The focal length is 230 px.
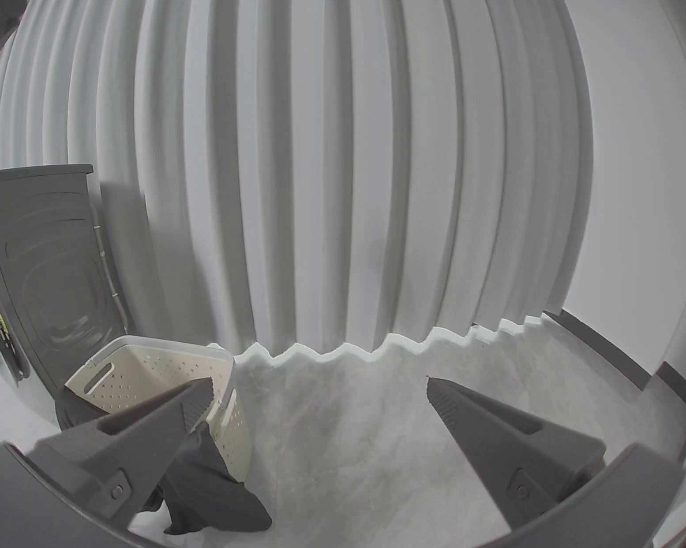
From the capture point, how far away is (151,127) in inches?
20.42

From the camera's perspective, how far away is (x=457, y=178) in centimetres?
76.2

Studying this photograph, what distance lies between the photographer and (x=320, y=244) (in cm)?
77.4

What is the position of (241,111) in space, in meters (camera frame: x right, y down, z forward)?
(-0.322, -0.537, 0.603)

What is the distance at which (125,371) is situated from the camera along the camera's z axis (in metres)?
0.425

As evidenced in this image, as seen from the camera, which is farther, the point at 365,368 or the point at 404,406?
the point at 365,368

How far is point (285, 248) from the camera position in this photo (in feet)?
2.592

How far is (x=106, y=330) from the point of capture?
1.718 feet

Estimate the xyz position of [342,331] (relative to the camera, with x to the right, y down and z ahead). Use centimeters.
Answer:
(-0.1, 24.1, 95.9)

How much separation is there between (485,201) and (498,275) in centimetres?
35.8

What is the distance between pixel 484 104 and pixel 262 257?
102.2 centimetres

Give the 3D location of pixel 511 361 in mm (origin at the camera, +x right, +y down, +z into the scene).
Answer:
(771, 399, 898)

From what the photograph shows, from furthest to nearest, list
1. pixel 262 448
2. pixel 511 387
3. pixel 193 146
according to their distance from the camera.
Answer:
pixel 511 387 → pixel 193 146 → pixel 262 448

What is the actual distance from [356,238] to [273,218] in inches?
11.96

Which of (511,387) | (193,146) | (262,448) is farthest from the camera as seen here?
(511,387)

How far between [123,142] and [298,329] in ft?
3.387

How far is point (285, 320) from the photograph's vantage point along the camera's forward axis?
34.79 inches

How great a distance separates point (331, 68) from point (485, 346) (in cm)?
131.0

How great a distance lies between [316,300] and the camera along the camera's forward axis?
33.67 inches

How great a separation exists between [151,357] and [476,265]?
1188 millimetres

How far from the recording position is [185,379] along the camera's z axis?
0.487 m

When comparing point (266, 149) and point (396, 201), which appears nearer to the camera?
point (266, 149)

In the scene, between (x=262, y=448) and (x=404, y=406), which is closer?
(x=262, y=448)
